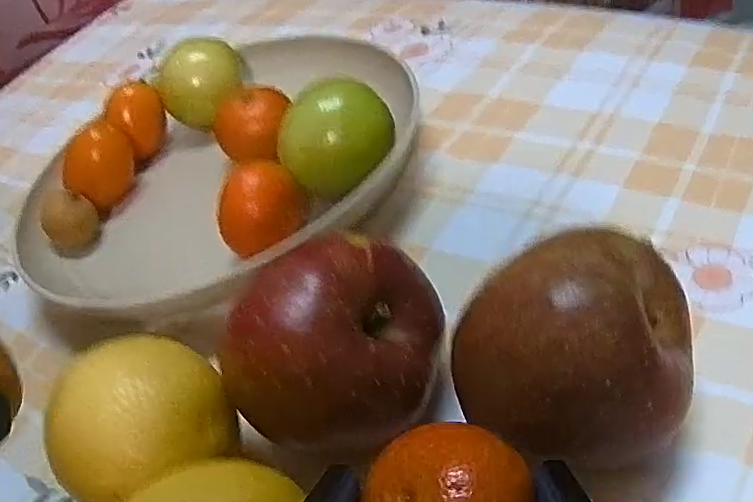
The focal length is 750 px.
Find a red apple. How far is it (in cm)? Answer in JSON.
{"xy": [333, 335], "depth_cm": 19.1}
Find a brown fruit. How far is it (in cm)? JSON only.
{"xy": [572, 345], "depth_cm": 16.9}
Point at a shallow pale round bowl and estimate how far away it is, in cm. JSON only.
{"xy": [161, 259], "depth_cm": 30.3}
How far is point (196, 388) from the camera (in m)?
0.199
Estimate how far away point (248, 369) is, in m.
0.191
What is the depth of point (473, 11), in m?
0.428
